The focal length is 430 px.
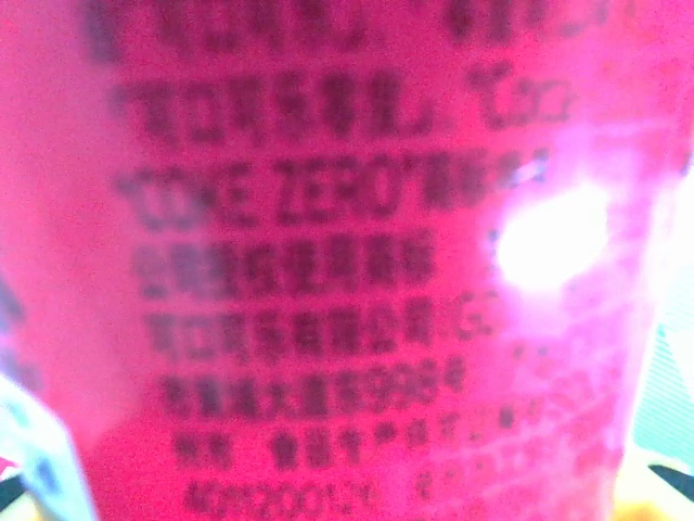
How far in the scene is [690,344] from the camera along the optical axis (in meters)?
0.514

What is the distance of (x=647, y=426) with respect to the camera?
573 millimetres

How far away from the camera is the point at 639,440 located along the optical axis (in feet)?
1.927

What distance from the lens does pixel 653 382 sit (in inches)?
21.85

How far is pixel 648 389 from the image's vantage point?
0.561 metres

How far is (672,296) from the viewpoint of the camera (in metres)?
0.514

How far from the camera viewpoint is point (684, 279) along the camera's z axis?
499 millimetres
